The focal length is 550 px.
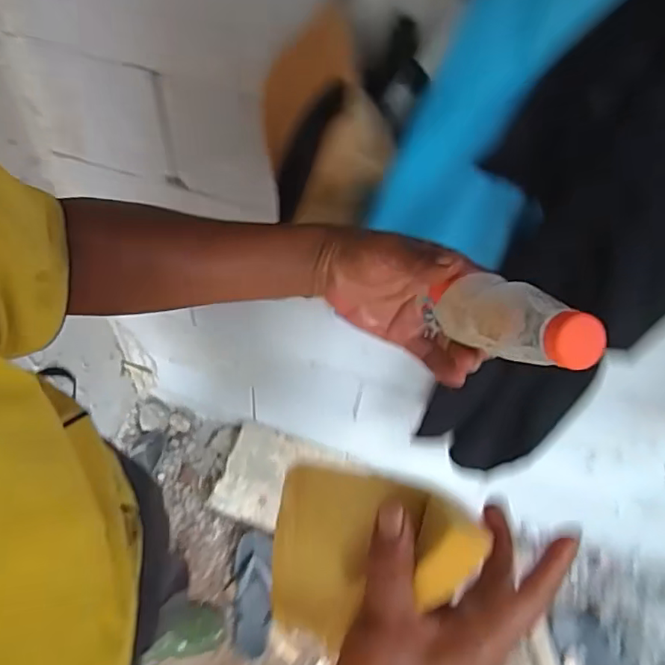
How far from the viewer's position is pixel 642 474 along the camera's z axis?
110.8 centimetres

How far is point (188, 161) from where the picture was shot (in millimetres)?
829

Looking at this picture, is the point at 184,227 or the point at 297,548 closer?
the point at 297,548

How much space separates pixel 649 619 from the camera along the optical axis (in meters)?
1.33

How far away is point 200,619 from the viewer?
1.22m

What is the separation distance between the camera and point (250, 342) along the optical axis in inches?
45.17

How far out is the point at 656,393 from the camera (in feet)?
2.97

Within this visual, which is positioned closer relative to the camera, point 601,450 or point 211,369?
point 601,450

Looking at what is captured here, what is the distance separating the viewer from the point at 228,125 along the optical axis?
2.631 feet

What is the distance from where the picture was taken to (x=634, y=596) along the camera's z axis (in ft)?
4.45

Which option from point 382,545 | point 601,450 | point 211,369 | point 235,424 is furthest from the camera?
point 235,424

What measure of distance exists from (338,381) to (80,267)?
796mm

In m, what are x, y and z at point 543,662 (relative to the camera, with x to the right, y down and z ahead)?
(0.456, 0.714, 1.287)

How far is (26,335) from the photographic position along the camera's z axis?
0.33 m

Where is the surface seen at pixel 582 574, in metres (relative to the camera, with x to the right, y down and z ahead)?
(0.582, 0.564, 1.377)

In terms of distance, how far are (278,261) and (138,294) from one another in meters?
0.11

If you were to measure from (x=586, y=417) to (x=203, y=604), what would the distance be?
90.1cm

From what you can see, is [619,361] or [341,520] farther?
[619,361]

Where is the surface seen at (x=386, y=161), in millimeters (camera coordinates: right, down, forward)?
(48, -153, 484)

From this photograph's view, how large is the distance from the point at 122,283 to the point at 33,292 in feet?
0.31

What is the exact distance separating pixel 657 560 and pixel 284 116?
1379mm

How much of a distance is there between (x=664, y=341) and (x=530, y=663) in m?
0.88

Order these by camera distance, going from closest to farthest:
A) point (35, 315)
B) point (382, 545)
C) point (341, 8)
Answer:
point (382, 545) < point (35, 315) < point (341, 8)
